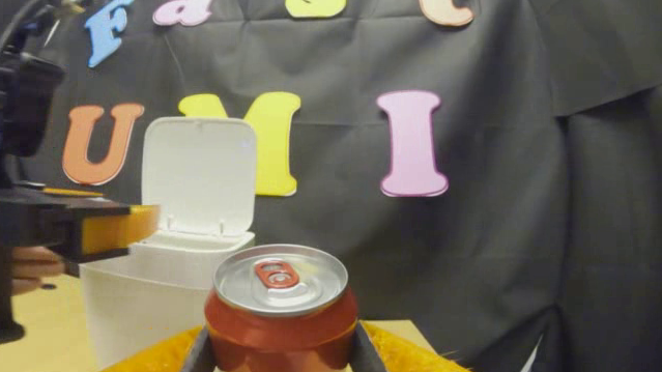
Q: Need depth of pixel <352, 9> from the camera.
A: Approximately 33.9 inches.
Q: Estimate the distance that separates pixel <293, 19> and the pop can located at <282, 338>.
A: They're about 39.2 inches apart.
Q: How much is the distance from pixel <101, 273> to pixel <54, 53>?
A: Somewhere around 49.4 inches.
